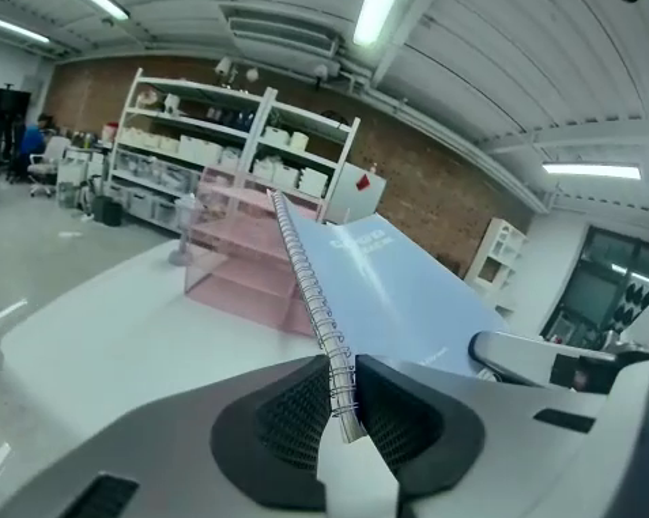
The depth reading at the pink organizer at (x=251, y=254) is 0.39 m.
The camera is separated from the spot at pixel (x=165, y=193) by 2.18 m.
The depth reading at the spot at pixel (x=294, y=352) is 0.39 m.
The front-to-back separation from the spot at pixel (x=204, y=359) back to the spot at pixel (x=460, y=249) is 2.76 m.
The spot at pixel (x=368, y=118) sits 2.47 m from the camera.
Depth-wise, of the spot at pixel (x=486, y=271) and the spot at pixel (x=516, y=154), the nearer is the spot at pixel (x=516, y=154).
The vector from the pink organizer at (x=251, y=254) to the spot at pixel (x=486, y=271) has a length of 4.05 m.
